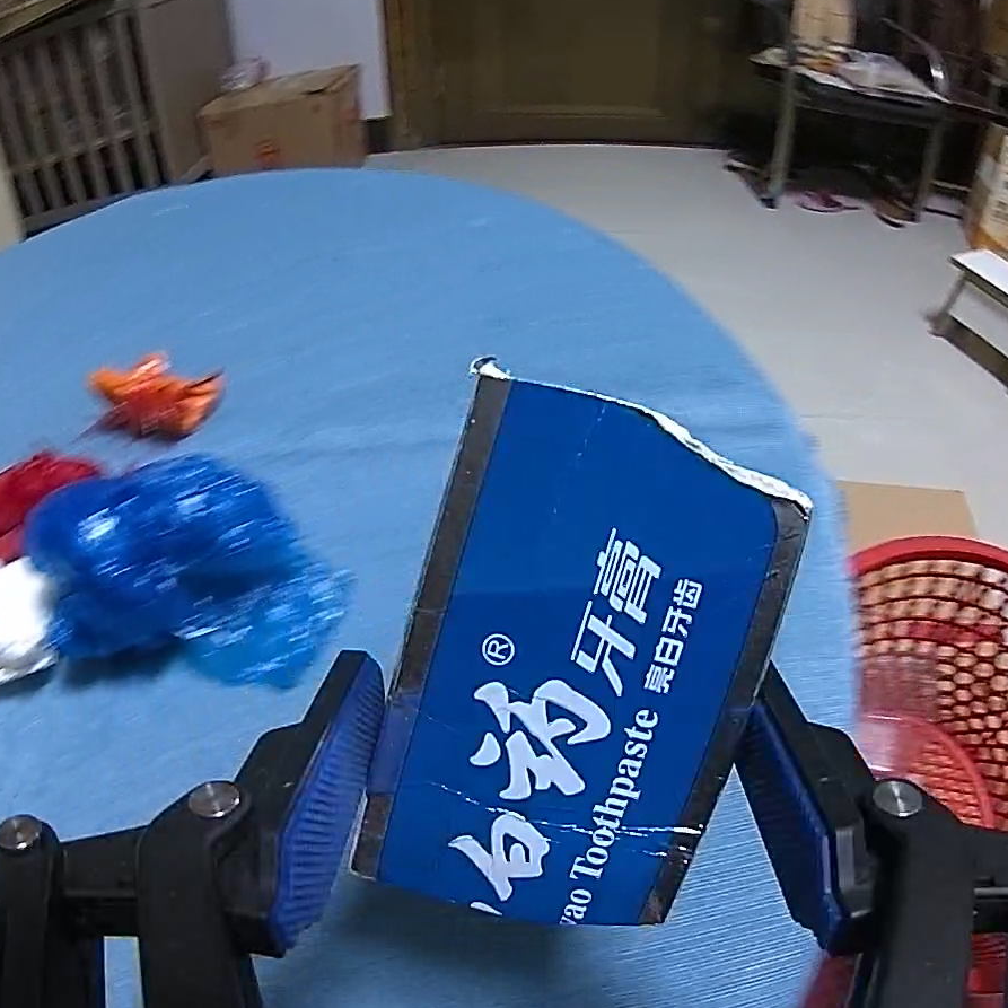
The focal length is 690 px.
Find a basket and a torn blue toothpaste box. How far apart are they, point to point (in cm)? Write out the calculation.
Basket: pixel (1000, 673), depth: about 35.0 cm
Torn blue toothpaste box: pixel (605, 616), depth: about 10.0 cm
Gap in the image plane: about 28.9 cm
Depth gap = 35.0 - 10.0 = 25.0 cm
Distance = sqrt(gap in the image plane^2 + depth gap^2) = sqrt(28.9^2 + 25.0^2) = 38.2 cm
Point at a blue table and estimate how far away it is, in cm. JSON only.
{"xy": [345, 300], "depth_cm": 41.3}
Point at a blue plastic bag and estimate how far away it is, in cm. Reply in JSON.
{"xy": [176, 571], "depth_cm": 21.5}
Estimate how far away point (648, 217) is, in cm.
192.5
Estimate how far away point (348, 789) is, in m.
0.094
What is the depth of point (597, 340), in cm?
37.8
